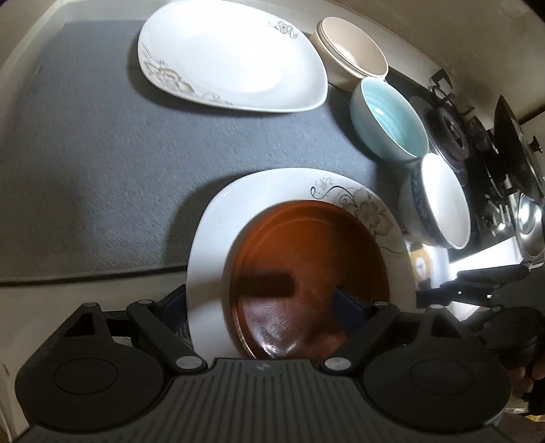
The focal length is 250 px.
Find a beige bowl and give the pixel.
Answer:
(351, 55)

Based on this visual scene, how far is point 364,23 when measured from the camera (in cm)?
38.2

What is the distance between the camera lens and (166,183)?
181 millimetres

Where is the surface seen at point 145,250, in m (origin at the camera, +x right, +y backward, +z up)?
(-0.087, -0.163, -0.014)

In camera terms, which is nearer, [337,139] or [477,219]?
[337,139]

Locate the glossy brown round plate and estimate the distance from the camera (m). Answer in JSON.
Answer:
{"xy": [307, 269], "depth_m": 0.181}

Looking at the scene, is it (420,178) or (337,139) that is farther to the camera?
(337,139)

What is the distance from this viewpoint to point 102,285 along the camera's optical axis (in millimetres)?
144

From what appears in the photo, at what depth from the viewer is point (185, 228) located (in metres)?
0.178

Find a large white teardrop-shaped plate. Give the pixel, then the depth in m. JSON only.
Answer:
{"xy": [235, 58], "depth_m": 0.246}

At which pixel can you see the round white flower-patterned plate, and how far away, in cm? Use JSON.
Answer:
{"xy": [218, 218], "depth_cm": 15.4}

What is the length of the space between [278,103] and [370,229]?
0.151 m

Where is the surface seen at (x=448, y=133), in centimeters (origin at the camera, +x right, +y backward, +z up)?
(31.8, -35.4, 17.7)

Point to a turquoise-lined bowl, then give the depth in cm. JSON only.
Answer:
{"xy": [392, 119], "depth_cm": 30.4}

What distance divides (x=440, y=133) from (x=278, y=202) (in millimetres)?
385

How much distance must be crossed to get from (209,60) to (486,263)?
1.902 feet

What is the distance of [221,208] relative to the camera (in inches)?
6.13

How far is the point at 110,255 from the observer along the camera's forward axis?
15.2 centimetres

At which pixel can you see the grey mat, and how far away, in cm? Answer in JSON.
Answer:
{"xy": [102, 153], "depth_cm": 16.4}

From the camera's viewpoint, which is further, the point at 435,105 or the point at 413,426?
the point at 435,105

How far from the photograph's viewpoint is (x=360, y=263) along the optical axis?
0.196 m

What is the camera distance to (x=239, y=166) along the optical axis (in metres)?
0.210

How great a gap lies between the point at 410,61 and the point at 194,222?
0.666 meters
